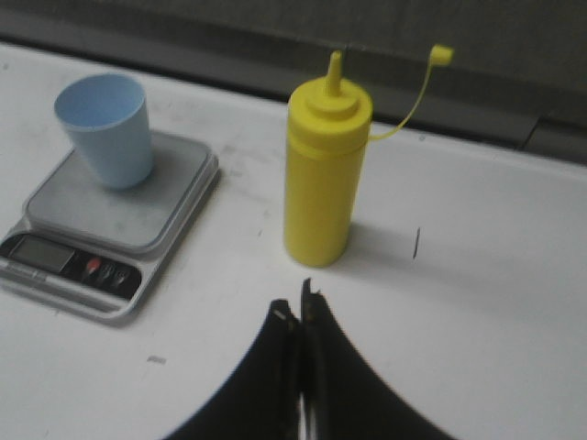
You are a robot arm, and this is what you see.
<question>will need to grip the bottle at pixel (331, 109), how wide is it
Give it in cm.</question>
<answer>5.6 cm.</answer>
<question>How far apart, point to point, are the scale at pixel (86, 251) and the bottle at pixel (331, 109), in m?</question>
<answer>0.256 m.</answer>
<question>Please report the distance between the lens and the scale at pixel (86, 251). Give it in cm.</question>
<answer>40.8 cm.</answer>
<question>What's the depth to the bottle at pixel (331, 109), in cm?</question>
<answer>30.9 cm.</answer>
